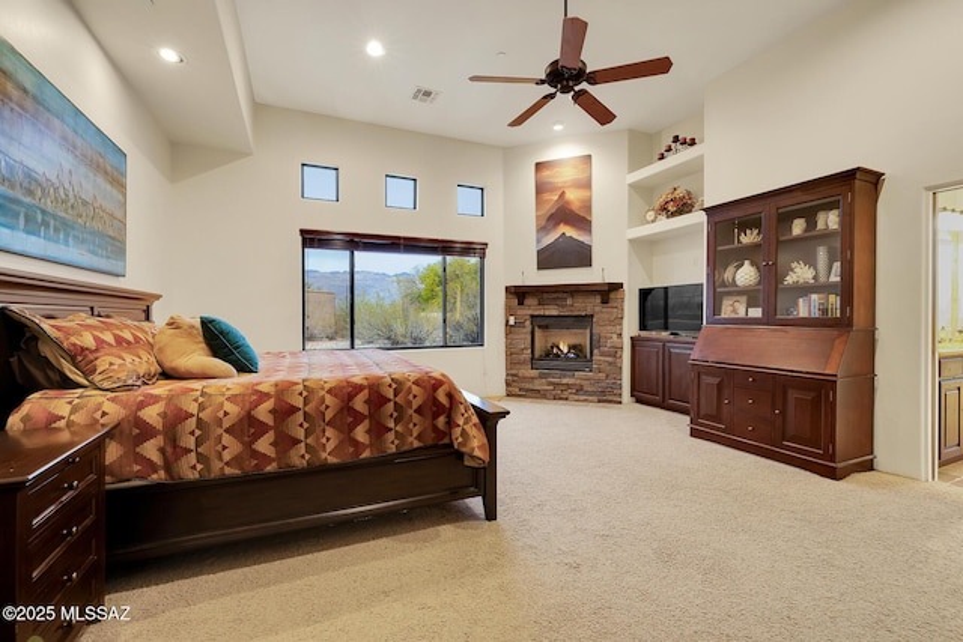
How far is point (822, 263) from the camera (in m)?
3.45
